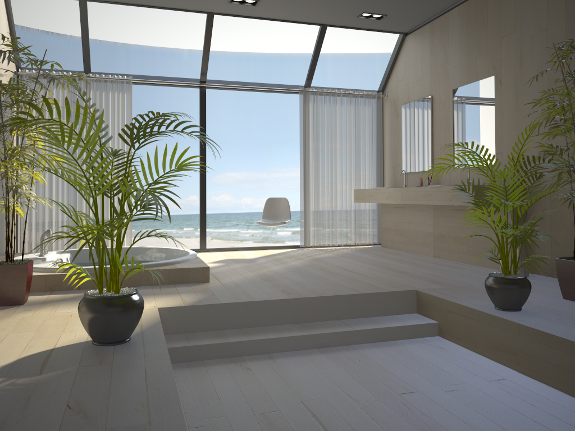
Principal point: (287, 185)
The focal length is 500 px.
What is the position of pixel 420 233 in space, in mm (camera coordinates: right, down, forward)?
(1548, 552, 5771)

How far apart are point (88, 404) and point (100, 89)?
15.5ft

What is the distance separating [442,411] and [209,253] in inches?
161

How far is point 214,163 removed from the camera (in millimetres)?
16461

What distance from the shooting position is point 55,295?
11.5 feet

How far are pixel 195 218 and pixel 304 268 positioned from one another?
12.0 m

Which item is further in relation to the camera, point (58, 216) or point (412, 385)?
point (58, 216)

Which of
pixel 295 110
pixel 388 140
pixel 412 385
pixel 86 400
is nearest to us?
pixel 86 400

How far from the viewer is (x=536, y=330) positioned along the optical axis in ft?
8.39

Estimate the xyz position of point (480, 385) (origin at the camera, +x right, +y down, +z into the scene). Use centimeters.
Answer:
(97, 100, 250)

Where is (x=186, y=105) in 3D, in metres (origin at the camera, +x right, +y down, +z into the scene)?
(-3.30, -2.62, 16.29)

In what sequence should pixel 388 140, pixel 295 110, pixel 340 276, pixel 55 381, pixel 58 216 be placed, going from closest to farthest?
pixel 55 381, pixel 340 276, pixel 58 216, pixel 388 140, pixel 295 110

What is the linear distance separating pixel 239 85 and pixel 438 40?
2.45 m

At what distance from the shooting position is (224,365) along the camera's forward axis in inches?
111

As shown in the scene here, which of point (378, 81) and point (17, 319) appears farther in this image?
point (378, 81)

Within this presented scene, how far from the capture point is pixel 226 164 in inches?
651

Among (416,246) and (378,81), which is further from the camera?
(378,81)

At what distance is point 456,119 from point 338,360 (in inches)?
134

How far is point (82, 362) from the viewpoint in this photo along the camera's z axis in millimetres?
2079

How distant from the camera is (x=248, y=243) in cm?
1660

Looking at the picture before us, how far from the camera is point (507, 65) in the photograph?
15.2 feet

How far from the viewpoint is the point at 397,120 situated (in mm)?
6533

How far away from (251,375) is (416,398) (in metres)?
0.86
